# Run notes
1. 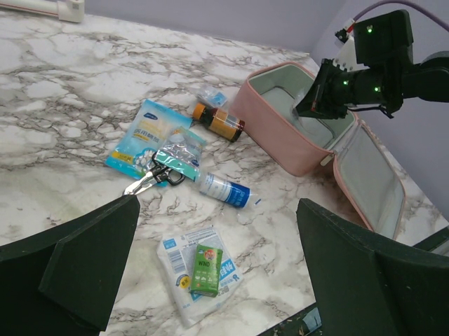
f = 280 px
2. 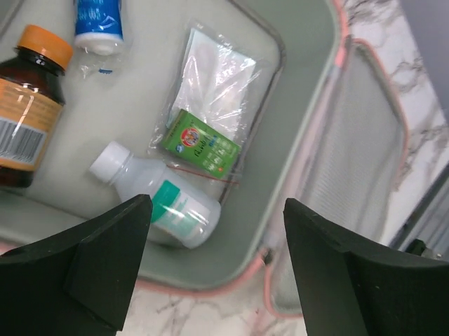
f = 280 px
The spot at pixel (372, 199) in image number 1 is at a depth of 0.554 m.
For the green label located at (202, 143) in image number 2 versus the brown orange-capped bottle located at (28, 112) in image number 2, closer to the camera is the brown orange-capped bottle.
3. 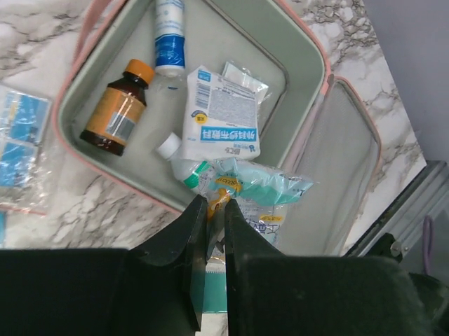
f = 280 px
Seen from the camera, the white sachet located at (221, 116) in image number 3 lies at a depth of 0.318 m.
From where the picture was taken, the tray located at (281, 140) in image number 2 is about 0.228 m away.
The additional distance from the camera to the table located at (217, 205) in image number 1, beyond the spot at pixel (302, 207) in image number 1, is 0.310 m.
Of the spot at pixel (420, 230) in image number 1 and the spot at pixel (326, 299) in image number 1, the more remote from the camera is the spot at pixel (420, 230) in image number 1.
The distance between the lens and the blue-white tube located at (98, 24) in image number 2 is 0.182 m.
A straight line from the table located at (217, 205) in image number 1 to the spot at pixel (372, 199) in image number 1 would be 0.328 m long.
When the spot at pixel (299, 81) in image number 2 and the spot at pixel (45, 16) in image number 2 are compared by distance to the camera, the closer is the spot at pixel (45, 16) in image number 2.
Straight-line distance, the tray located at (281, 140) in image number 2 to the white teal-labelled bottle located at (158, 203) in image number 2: 0.111 m.
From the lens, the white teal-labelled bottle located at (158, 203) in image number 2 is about 0.196 m away.
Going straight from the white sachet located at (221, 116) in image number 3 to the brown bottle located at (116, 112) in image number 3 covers 0.113 m.
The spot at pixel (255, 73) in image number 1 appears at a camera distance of 0.577 m.
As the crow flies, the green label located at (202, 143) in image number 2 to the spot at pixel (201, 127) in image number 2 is 0.013 m.
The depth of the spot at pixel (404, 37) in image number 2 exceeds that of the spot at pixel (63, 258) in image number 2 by 0.305 m.
